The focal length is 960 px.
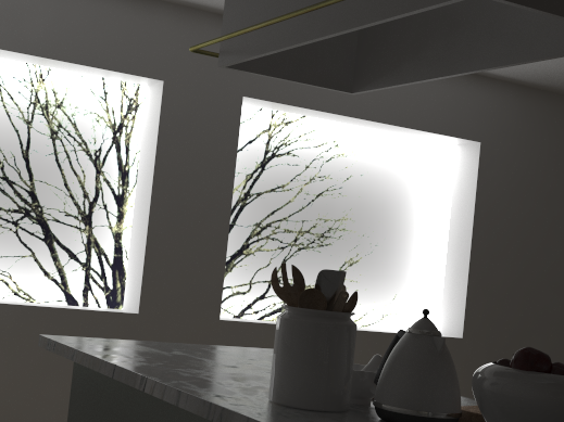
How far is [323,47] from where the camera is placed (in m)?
2.49

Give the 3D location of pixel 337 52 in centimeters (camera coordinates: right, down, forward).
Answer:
(14, -41, 251)

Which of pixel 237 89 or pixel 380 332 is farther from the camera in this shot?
pixel 380 332

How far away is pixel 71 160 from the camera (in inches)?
209

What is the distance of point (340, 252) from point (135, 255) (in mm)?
1572

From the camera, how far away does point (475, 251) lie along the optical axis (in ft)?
20.7

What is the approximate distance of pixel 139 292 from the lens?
510 centimetres

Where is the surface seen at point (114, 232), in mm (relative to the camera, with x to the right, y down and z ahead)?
(-955, 124, 5442)

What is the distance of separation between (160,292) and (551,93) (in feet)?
10.2

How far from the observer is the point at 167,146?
5.17 metres

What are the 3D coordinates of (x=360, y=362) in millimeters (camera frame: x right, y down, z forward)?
(464, 911, 5833)

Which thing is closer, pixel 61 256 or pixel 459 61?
pixel 459 61

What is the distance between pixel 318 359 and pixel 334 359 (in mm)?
34

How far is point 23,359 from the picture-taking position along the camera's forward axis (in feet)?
15.6

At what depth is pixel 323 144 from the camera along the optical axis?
20.3 feet

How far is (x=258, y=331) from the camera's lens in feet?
17.9

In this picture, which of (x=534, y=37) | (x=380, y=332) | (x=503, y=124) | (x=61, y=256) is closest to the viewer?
(x=534, y=37)

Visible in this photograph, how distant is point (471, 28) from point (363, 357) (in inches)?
153

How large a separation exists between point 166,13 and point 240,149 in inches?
41.5

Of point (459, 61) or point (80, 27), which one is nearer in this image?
point (459, 61)

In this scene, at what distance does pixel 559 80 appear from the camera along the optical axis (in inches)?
247

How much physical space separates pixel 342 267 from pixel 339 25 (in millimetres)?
4426

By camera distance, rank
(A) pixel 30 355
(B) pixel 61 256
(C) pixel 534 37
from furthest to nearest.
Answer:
(B) pixel 61 256, (A) pixel 30 355, (C) pixel 534 37
